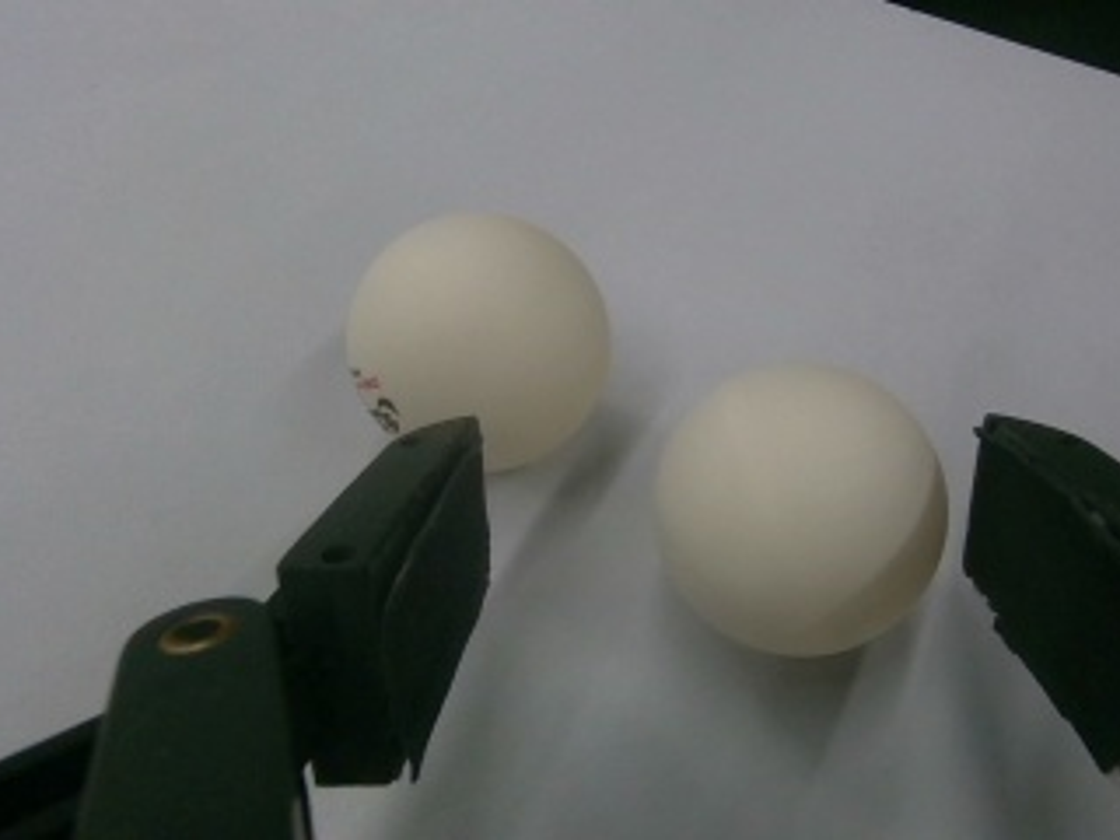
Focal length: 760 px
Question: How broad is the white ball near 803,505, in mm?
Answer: 36 millimetres

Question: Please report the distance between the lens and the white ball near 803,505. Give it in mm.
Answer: 90 millimetres

